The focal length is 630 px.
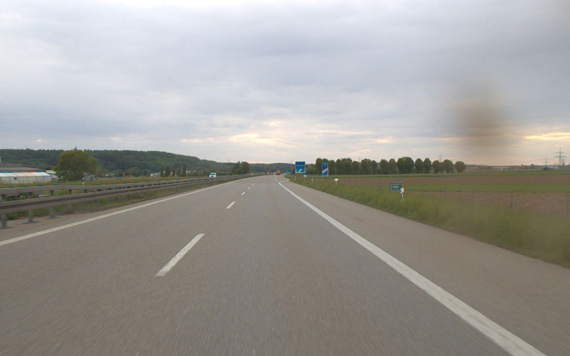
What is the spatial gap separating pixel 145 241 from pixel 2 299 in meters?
6.21

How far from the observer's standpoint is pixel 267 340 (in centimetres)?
585

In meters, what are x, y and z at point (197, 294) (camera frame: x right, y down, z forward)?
(-1.09, 1.38, 7.78)

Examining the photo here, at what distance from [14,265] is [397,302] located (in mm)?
6078

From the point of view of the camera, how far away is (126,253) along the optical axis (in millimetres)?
11468

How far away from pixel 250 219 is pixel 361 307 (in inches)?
527

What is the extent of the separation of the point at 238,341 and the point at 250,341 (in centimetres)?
11

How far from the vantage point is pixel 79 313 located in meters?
6.69

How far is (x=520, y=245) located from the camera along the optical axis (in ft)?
44.5

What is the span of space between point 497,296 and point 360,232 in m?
8.42

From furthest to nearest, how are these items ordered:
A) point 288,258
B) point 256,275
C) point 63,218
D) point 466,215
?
point 63,218
point 466,215
point 288,258
point 256,275

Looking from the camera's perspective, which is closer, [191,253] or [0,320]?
[0,320]

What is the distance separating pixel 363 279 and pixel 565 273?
342 cm

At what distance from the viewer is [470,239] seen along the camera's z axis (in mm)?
15079

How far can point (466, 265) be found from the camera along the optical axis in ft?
34.8

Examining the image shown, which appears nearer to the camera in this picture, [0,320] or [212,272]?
[0,320]

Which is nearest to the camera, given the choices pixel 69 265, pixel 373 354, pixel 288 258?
pixel 373 354

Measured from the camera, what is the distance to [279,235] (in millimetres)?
15274

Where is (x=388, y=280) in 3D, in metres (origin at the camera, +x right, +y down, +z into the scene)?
(1.49, 1.41, 9.09)

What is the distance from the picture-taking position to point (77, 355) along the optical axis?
5.17 metres

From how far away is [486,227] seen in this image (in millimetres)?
15995

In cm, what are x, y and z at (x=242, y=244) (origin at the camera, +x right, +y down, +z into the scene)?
(-91, 134, 1325)

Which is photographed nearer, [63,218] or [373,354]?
[373,354]
